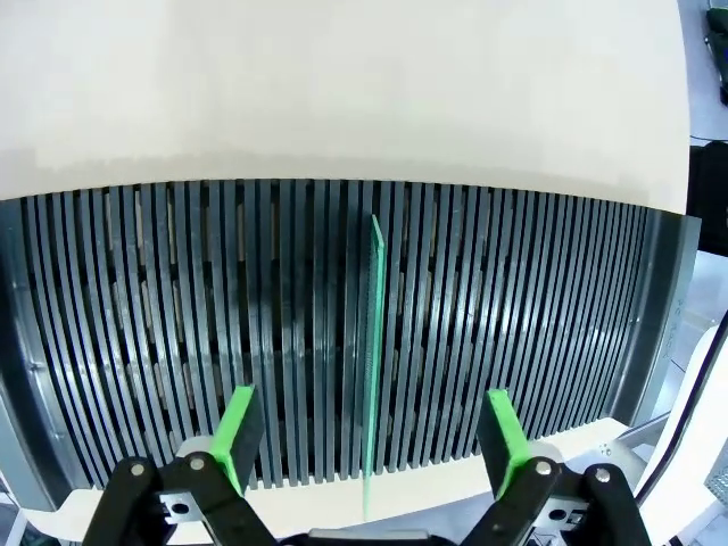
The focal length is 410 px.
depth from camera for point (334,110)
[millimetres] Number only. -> 196
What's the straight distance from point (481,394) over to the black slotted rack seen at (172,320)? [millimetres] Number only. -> 186
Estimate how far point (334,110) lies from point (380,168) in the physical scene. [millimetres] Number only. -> 40
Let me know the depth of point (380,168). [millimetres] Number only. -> 211
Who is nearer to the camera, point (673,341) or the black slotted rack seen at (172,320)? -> black slotted rack seen at (172,320)
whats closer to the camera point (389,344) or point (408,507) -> point (389,344)
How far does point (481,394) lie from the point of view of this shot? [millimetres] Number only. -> 243
